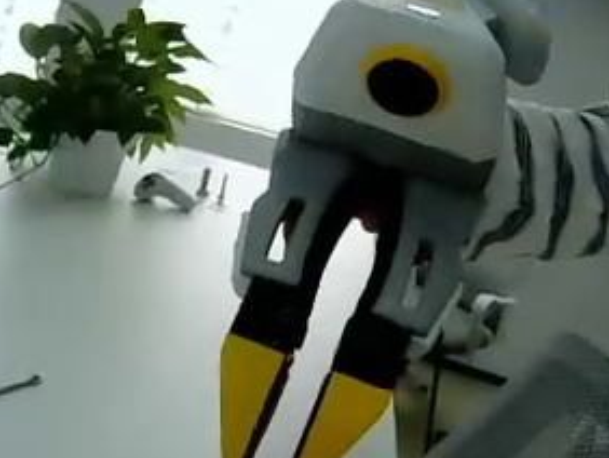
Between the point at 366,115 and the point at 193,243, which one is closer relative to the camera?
the point at 366,115

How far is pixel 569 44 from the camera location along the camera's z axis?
2035 mm

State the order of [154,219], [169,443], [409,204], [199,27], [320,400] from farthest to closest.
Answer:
1. [199,27]
2. [154,219]
3. [169,443]
4. [409,204]
5. [320,400]

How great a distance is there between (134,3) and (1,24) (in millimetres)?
1173

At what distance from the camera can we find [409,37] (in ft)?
0.402

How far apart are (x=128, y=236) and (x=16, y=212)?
0.182 m

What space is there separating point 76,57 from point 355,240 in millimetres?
714

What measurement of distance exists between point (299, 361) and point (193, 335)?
10.4cm

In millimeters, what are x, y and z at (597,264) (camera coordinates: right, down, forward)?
(1570, 128, 2077)

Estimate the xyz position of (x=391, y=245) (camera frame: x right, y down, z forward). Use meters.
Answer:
(0.031, 0.005, 0.161)

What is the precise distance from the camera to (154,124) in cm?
76.5

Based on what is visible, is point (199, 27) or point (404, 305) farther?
point (199, 27)

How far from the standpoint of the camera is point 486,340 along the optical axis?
1.628 m

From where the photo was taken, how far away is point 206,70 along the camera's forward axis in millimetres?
2357

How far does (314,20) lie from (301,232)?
2.405 m

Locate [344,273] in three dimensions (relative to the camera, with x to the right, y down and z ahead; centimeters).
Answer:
(6.8, 7.4, 77.2)

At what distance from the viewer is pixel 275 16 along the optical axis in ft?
7.523

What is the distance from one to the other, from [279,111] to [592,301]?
196.4 cm

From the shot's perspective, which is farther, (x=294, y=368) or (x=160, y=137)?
(x=160, y=137)

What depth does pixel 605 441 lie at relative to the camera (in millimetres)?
197

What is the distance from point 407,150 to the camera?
0.156m

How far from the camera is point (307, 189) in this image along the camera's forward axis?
0.551ft

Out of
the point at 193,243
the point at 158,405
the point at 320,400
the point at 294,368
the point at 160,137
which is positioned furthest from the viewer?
the point at 160,137
